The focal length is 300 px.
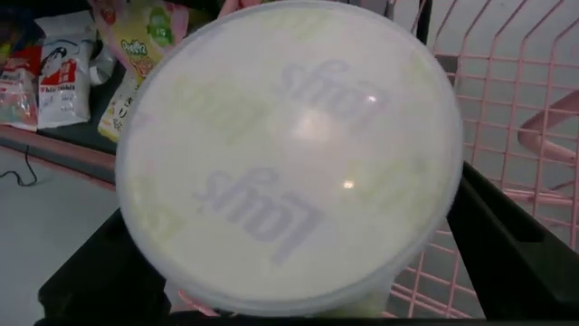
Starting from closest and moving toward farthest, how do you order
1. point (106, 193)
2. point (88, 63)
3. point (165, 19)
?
point (165, 19) < point (88, 63) < point (106, 193)

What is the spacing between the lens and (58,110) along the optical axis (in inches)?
21.40

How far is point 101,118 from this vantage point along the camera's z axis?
50.1cm

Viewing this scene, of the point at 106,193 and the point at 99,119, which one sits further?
the point at 106,193

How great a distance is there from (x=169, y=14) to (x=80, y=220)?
1.130 meters

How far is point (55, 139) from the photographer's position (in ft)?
1.820

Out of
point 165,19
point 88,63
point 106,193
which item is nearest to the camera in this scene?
point 165,19

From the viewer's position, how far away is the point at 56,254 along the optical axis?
1109 mm

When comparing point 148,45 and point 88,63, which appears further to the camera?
point 88,63

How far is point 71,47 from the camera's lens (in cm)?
54.5

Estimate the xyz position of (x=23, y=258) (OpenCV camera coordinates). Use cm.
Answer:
(-102.2, 35.9, 115.9)

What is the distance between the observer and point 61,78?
0.542 meters

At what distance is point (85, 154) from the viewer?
1.767 feet

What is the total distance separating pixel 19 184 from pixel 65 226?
0.381 m

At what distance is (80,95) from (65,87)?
0.033 m

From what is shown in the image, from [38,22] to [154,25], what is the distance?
1.569 ft

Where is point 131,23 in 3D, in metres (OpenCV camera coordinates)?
(-0.159, -0.146, 0.303)

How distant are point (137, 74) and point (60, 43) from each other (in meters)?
0.322

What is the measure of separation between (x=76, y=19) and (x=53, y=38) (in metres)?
0.067

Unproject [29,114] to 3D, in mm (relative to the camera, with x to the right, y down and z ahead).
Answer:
(-508, -101, 585)

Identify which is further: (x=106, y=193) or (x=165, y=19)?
(x=106, y=193)

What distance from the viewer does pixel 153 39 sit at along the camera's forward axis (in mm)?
287

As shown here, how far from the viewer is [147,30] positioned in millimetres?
288
